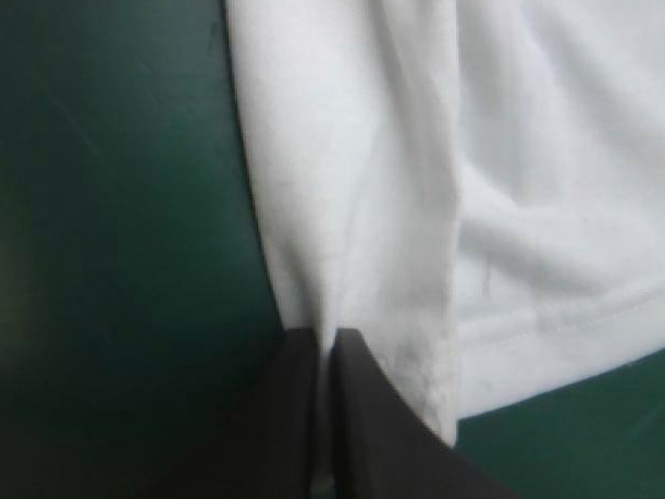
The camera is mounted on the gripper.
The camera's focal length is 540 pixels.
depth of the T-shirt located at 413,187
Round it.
Roughly 0.12 m.
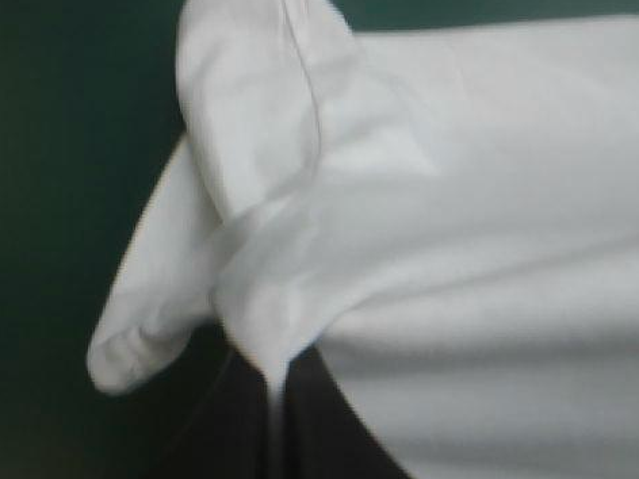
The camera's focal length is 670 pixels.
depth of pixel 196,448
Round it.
Roughly 0.08 m.
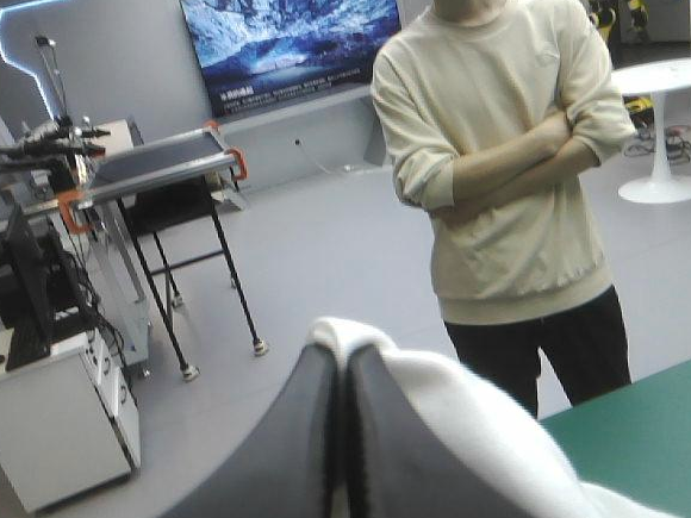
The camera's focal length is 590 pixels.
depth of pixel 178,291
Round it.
Roughly 4.07 m.
